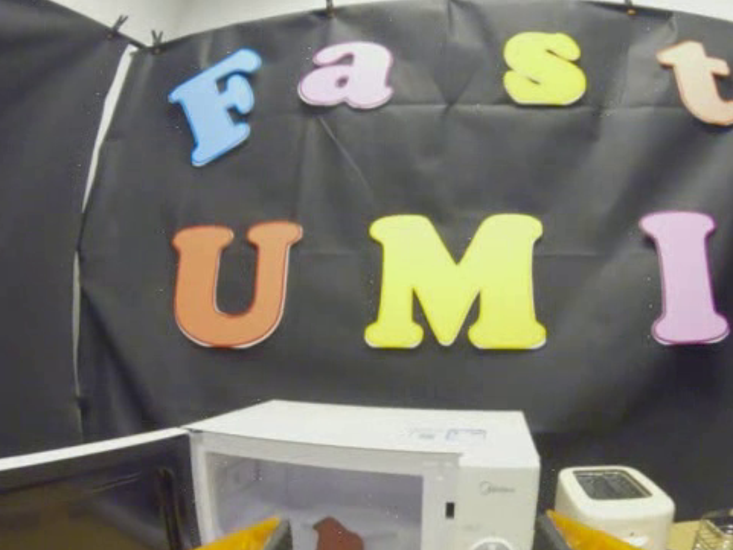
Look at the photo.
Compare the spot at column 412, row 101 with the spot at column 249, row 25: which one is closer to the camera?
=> The spot at column 412, row 101
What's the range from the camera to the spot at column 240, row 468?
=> Roughly 64.7cm
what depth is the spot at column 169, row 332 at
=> Roughly 105.5cm
